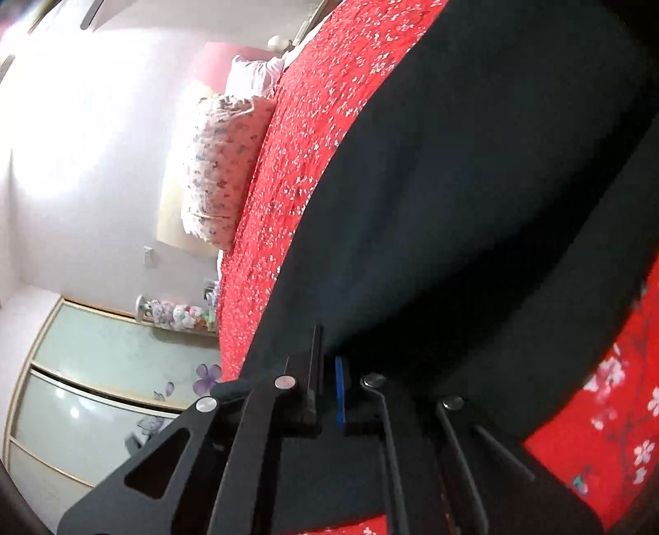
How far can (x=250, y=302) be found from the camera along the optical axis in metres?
0.527

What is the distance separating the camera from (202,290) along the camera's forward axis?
78.50 inches

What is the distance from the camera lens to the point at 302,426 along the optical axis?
0.067 meters

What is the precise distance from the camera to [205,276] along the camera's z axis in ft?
6.361

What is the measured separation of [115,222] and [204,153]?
1.363 metres

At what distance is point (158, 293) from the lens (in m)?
1.894

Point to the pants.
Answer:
[474,185]

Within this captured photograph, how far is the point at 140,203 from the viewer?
148.9cm

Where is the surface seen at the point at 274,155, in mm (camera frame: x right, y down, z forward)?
(-142, -288, 598)

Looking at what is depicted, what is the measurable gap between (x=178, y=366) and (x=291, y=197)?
207.3 cm

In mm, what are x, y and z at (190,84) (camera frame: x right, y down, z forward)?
(-897, -1190, 1140)

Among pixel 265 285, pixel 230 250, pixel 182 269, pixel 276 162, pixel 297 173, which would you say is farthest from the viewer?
pixel 182 269

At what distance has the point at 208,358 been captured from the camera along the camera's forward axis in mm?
1970

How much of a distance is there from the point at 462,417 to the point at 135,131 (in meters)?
2.088

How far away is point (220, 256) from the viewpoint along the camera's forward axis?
5.304 ft

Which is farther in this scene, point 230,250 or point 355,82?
point 230,250

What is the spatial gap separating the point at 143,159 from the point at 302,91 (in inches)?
61.86

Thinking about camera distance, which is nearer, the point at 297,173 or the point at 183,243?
the point at 297,173
